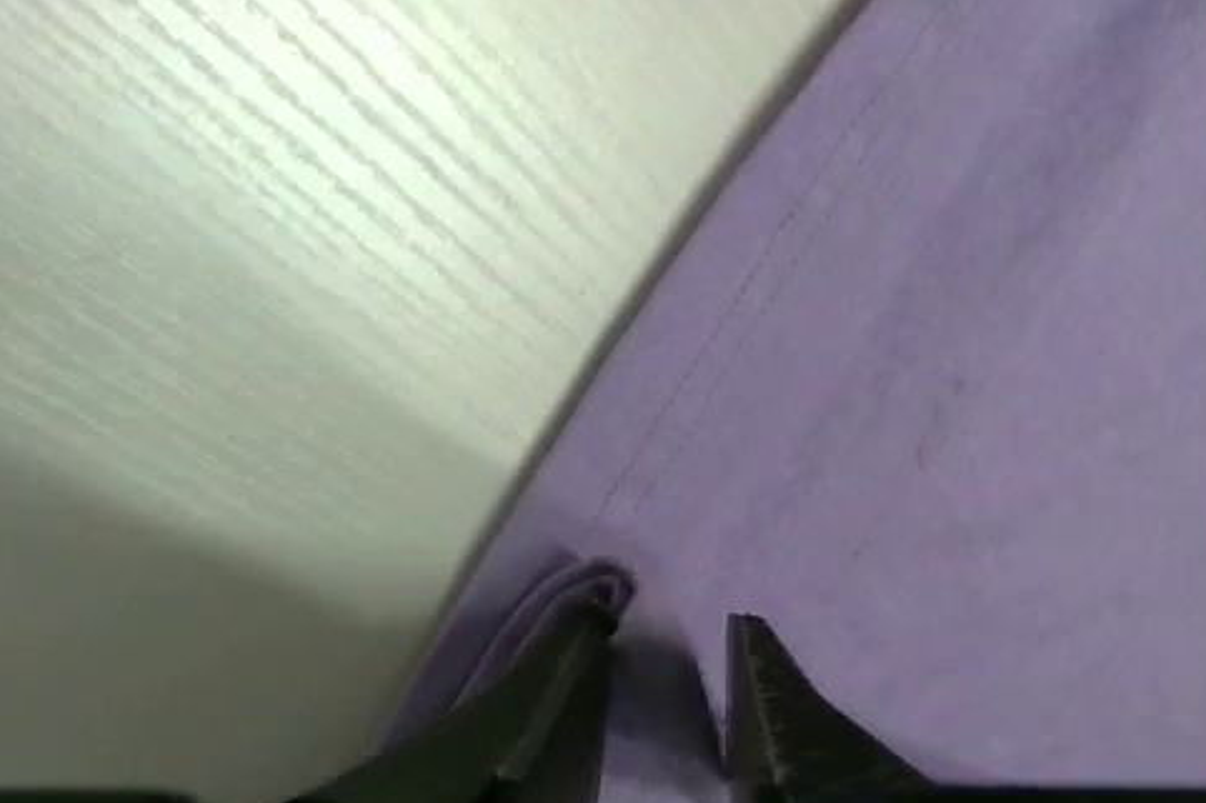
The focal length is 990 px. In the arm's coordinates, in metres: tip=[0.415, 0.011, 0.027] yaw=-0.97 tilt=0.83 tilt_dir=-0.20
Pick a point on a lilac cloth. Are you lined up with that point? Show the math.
Lilac cloth: pixel (1072, 378)
Going straight down, the gripper lands at: (613, 604)
Offset right in the picture ≈ 0.123 m
Offset up in the picture ≈ 0.021 m
Picture right, in the arm's axes = (cos(yaw), sin(yaw)) = (cos(-0.97), sin(-0.97)) = (0.565, -0.825)
Picture up, in the arm's axes = (-sin(yaw), cos(yaw)) = (0.825, 0.565)
Move = offset right × picture right + offset up × picture up = 0.123 × (0.565, -0.825) + 0.021 × (0.825, 0.565) = (0.087, -0.090) m
Target = tip + move = (0.415, 0.011) + (0.087, -0.090) = (0.502, -0.079) m
Length of the move = √(0.087² + (-0.090)²) = 0.125 m
Lined up (within 0.02 m)? 0.125 ≥ 0.02, so no
